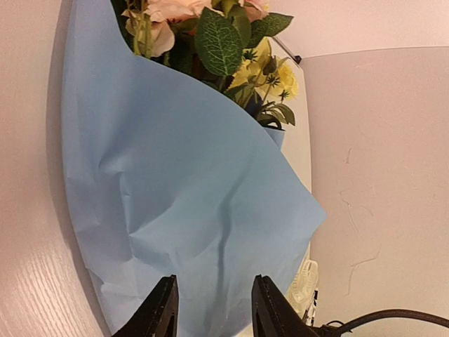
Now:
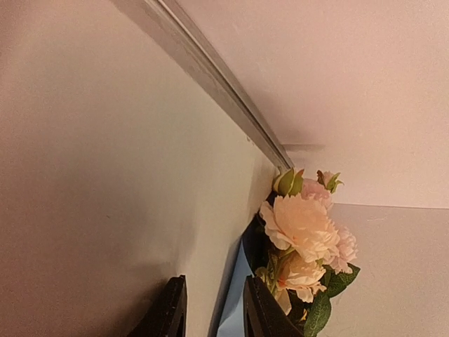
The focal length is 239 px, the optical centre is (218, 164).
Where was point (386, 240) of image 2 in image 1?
[384, 84]
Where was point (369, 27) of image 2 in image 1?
out of view
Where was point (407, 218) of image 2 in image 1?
[400, 59]
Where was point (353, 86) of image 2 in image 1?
out of view
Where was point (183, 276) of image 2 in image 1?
on the gripper
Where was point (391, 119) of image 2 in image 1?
out of view
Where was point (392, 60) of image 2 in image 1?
out of view
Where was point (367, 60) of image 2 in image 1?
out of view
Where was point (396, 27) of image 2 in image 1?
out of view
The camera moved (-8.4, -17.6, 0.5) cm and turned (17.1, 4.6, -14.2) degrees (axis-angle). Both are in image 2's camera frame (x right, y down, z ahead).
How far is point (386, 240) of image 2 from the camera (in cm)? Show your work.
Same point in image 1: (384, 84)
Lens distortion: too large to triangulate
Depth by eye ≈ 59.0 cm
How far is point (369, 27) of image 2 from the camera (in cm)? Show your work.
Same point in image 1: out of view, so can't triangulate
Depth by eye ≈ 9.2 cm
